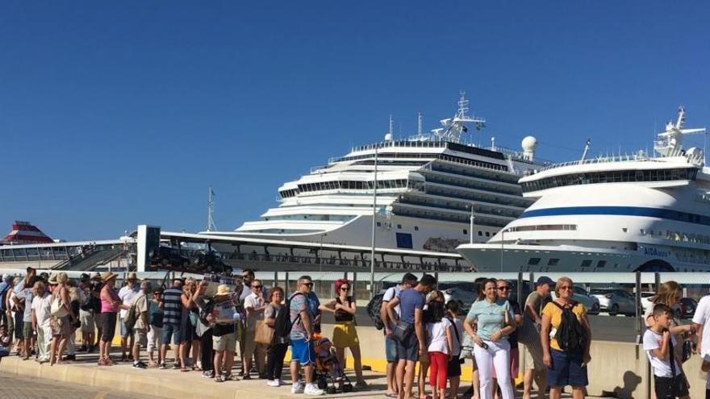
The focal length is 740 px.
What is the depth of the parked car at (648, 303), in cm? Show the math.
Opposite edges: (647, 291), (645, 314)
Actual size ≈ 42.1 cm
Size in the image = √((647 - 645)² + (314 - 291)²) = 23 px
Distance from the camera = focal length × actual size / size in the image = 740 × 42.1 / 23 = 1354.5 cm
